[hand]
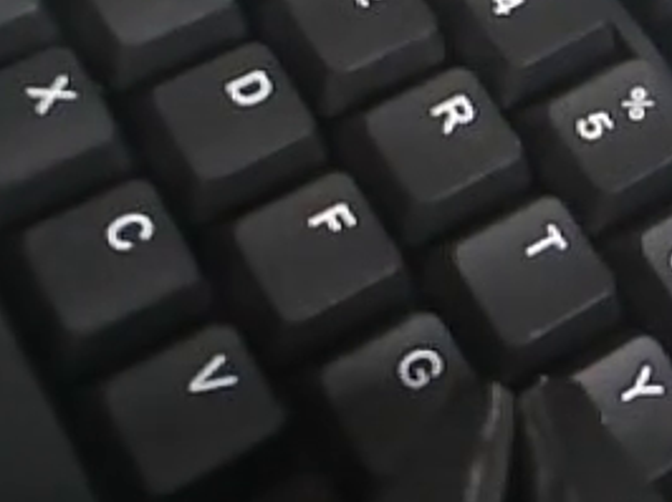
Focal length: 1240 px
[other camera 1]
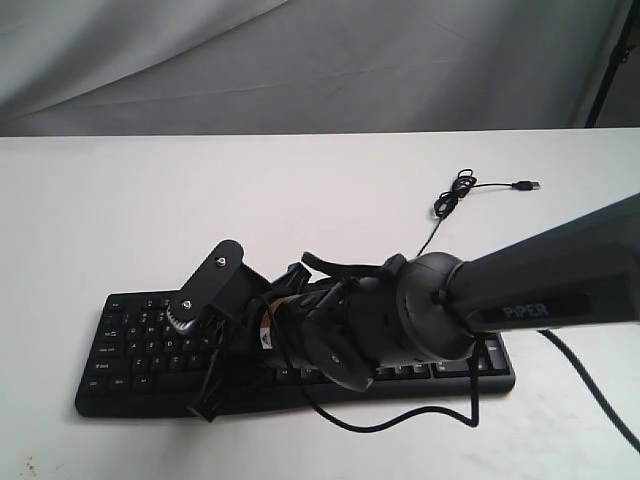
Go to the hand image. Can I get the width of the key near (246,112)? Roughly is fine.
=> approx. 2 cm
